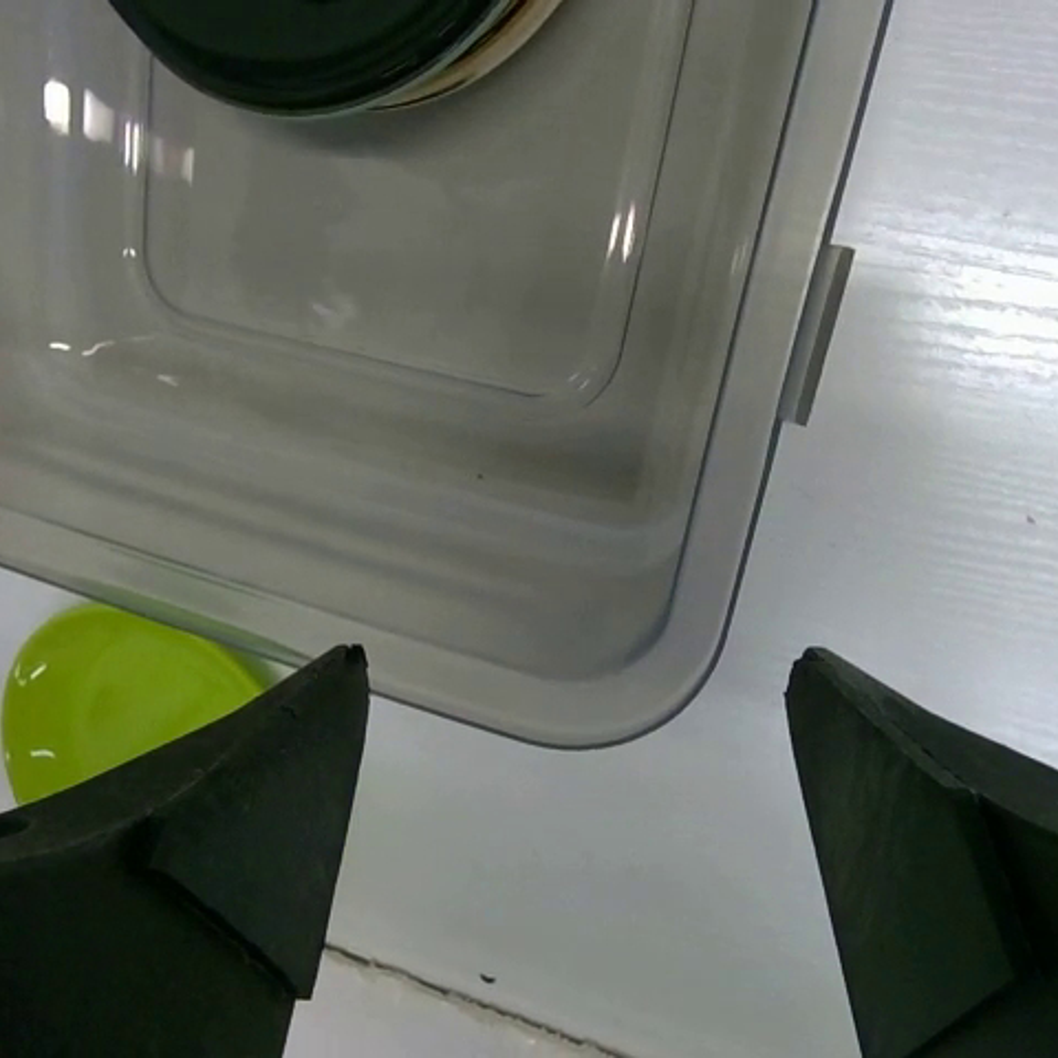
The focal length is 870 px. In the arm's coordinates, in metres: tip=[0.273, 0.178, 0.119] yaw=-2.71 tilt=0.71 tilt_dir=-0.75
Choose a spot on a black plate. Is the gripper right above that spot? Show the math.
Black plate: pixel (285, 56)
Going straight down, the gripper lands at: (654, 584)
Gap right in the image ≈ -0.109 m
Gap up in the image ≈ 0.132 m
Image right, in the arm's axes = (cos(yaw), sin(yaw)) = (cos(-2.71), sin(-2.71)) = (-0.908, -0.418)
Image up, in the arm's axes = (-sin(yaw), cos(yaw)) = (0.418, -0.908)
Move = gap right × image right + gap up × image up = -0.109 × (-0.908, -0.418) + 0.132 × (0.418, -0.908) = (0.154, -0.074) m
New position = tip + move = (0.273, 0.178) + (0.154, -0.074) = (0.427, 0.104) m
Distance to move = √(0.154² + (-0.074)²) = 0.171 m
Lined up (within 0.02 m)? 0.171 ≥ 0.02, so no
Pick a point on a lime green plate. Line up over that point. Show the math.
Lime green plate: pixel (104, 684)
Going straight down, the gripper lands at: (654, 584)
Gap right in the image ≈ -0.249 m
Gap up in the image ≈ -0.080 m
Image right, in the arm's axes = (cos(yaw), sin(yaw)) = (cos(-2.71), sin(-2.71)) = (-0.908, -0.418)
Image up, in the arm's axes = (-sin(yaw), cos(yaw)) = (0.418, -0.908)
Move = gap right × image right + gap up × image up = -0.249 × (-0.908, -0.418) + (-0.080) × (0.418, -0.908) = (0.193, 0.177) m
New position = tip + move = (0.273, 0.178) + (0.193, 0.177) = (0.466, 0.355) m
Distance to move = √(0.193² + 0.177²) = 0.262 m
Already lined up (within 0.02 m)? 0.262 ≥ 0.02, so no
